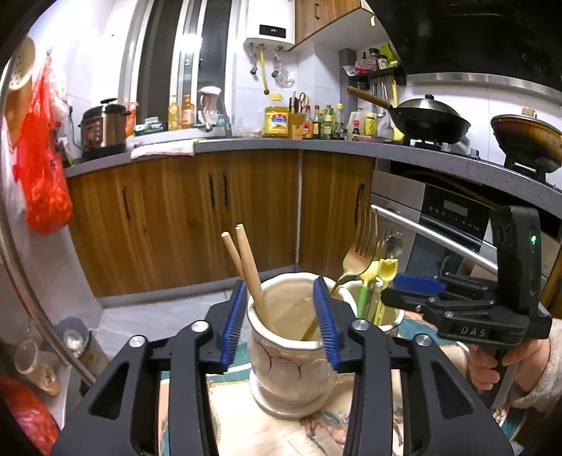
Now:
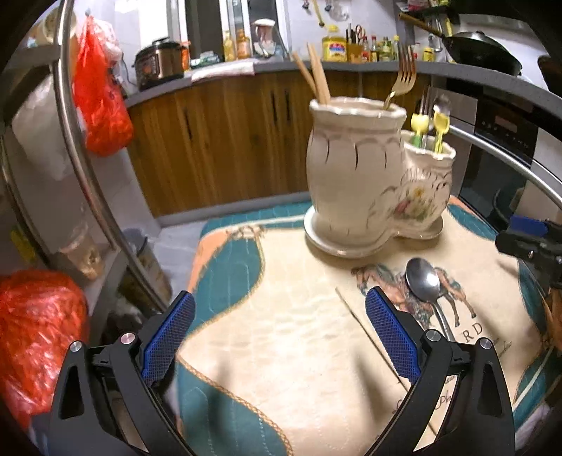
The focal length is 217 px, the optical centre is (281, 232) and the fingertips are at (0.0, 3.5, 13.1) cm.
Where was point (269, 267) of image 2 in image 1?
[223, 427]
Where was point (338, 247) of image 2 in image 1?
[284, 409]
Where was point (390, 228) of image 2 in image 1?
[334, 380]
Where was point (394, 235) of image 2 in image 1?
[338, 384]
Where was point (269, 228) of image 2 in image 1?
[217, 383]
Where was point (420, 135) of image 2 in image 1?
[367, 285]
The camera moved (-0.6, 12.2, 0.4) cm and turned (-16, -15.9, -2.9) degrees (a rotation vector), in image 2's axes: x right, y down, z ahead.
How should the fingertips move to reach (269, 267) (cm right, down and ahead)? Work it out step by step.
In image 1: (223, 427)
Lens distortion: too large to triangulate
Depth ~ 22.3 cm
Right of the camera = (x - centre x) * depth / focal length = (269 - 281) * 22.3 / 217 = -1.2 cm
Down from the camera = (y - centre y) * depth / focal length = (267 - 232) * 22.3 / 217 = 3.6 cm
From the fingertips = (right, down, depth) - fingertips = (-1.2, 3.6, 22.3) - (0.0, 3.5, 13.1) = (-1.2, 0.1, 9.2) cm
Between the fingers? no
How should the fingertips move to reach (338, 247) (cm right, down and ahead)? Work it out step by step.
In image 1: (284, 409)
Lens distortion: too large to triangulate
Depth ~ 21.0 cm
Right of the camera = (x - centre x) * depth / focal length = (338 - 281) * 21.0 / 217 = 5.5 cm
Down from the camera = (y - centre y) * depth / focal length = (247 - 232) * 21.0 / 217 = 1.5 cm
From the fingertips = (right, down, depth) - fingertips = (5.5, 1.5, 21.0) - (0.0, 3.5, 13.1) = (5.5, -2.0, 7.9) cm
Between the fingers? no
